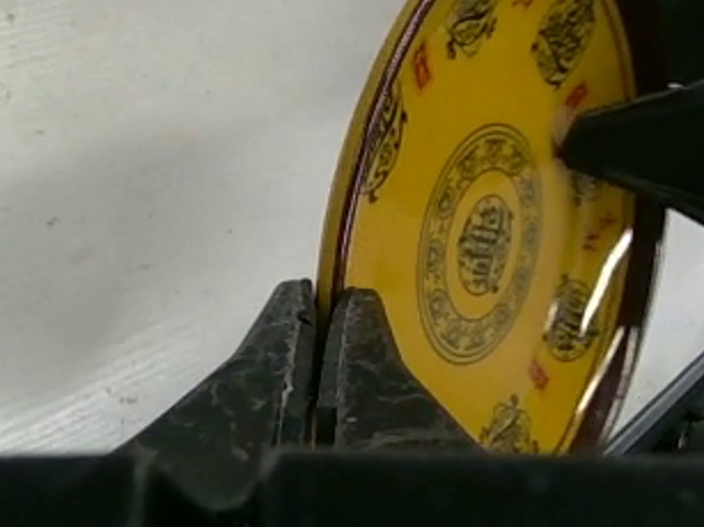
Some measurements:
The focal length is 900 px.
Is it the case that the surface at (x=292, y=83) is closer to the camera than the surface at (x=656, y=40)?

no

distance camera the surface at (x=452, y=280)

7.7 inches

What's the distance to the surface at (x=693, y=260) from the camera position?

23.4 inches

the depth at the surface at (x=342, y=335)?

4.6 inches

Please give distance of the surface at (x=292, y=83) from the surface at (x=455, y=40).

8.1 inches

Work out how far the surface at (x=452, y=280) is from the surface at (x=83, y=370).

6.5 inches

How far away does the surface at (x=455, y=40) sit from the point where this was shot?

6.9 inches

